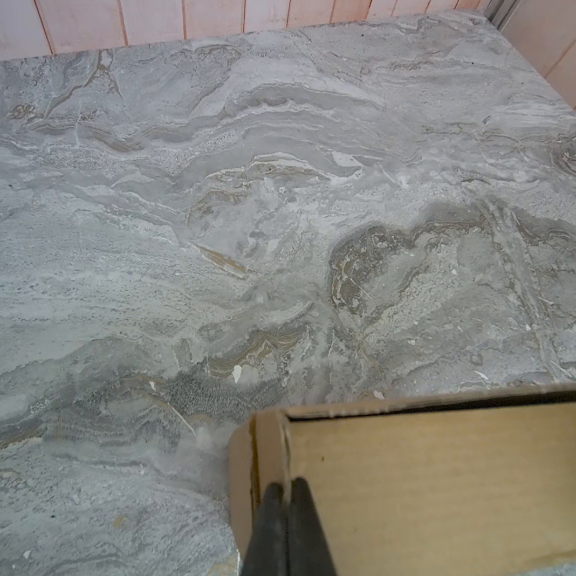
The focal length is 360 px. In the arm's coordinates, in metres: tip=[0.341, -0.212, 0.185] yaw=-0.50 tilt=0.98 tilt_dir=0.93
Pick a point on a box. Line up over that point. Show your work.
Box: pixel (528, 474)
Going straight down, the gripper lands at: (238, 499)
Gap right in the picture ≈ 0.098 m
Gap up in the picture ≈ 0.007 m
Picture right, in the arm's axes = (cos(yaw), sin(yaw)) = (cos(-0.50), sin(-0.50)) = (0.878, -0.479)
Picture up, in the arm's axes = (-sin(yaw), cos(yaw)) = (0.479, 0.878)
Move = gap right · picture right + gap up · picture up = 0.098 · (0.878, -0.479) + 0.007 · (0.479, 0.878) = (0.089, -0.041) m
New position = tip + move = (0.341, -0.212) + (0.089, -0.041) = (0.430, -0.253) m
Length of the move = √(0.089² + (-0.041)²) = 0.098 m
Lined up already (within 0.02 m)? 0.098 ≥ 0.02, so no
